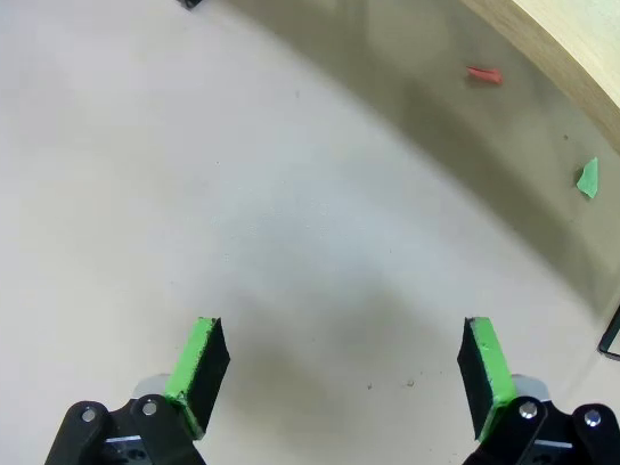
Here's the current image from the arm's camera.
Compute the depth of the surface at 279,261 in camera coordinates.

around 24.3 cm

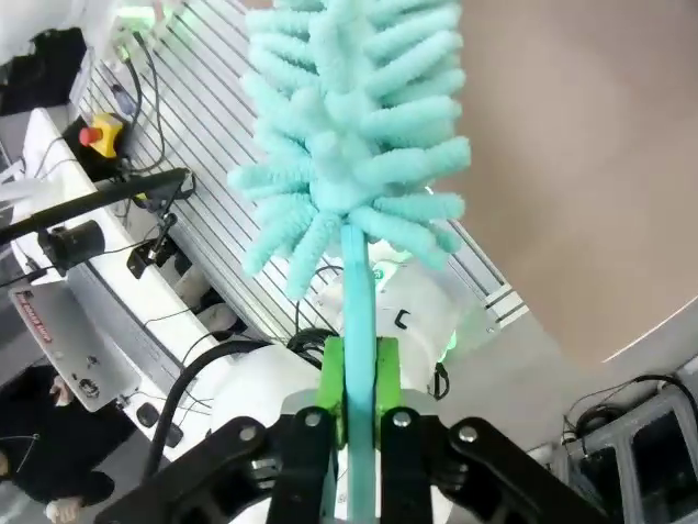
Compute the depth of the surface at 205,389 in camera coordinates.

around 77.1 cm

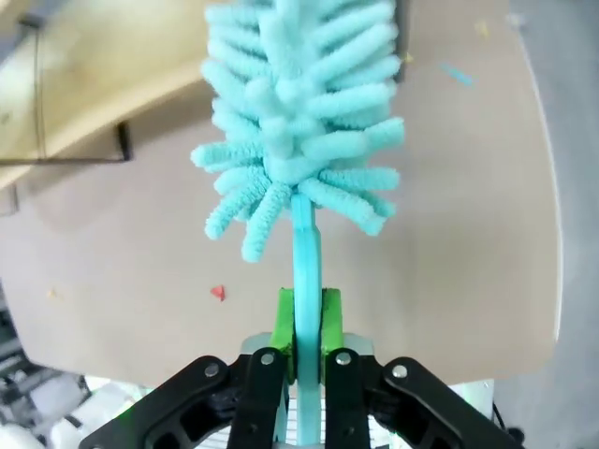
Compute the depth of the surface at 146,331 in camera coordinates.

around 52.0 cm

